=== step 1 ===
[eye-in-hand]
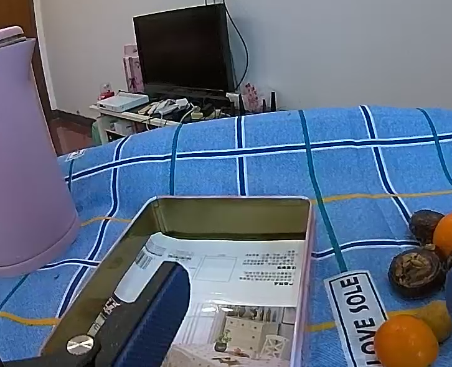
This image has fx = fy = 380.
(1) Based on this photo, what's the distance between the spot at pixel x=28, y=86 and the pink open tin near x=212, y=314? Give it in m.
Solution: 0.27
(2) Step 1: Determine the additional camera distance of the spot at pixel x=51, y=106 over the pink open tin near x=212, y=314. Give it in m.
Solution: 3.94
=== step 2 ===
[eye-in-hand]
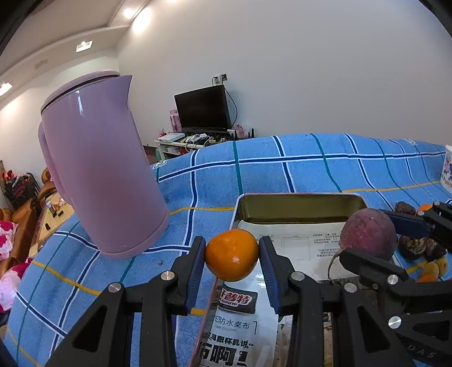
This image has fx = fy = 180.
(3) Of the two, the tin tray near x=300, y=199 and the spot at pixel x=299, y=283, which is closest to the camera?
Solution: spot at pixel x=299, y=283
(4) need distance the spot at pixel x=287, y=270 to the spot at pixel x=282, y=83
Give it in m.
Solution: 1.50
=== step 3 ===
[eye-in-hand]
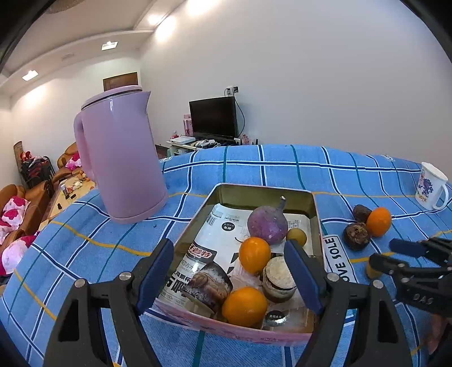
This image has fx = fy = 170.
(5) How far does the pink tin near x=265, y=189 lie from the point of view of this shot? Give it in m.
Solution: 0.25
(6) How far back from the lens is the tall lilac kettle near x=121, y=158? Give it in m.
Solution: 0.23
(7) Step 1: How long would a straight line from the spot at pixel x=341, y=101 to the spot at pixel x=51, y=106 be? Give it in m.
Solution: 3.77
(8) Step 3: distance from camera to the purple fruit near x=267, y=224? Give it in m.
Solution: 0.19
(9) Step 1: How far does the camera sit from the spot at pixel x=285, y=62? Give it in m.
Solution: 1.70
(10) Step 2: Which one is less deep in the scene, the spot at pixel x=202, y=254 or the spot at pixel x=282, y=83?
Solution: spot at pixel x=202, y=254
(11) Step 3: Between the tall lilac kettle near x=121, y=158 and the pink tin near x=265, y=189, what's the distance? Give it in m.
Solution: 0.23
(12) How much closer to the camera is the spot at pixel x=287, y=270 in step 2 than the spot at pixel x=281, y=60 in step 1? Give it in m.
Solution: 1.64
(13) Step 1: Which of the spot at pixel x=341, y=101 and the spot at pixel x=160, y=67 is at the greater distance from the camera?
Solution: spot at pixel x=160, y=67
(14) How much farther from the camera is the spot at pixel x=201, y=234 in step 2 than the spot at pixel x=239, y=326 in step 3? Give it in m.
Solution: 0.13
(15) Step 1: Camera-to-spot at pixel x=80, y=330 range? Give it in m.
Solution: 0.24
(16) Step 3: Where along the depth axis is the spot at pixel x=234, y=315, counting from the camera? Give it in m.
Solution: 0.12
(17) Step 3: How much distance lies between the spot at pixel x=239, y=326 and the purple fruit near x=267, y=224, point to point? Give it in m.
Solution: 0.12
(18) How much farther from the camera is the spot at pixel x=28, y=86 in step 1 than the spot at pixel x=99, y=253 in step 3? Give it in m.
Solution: 0.13
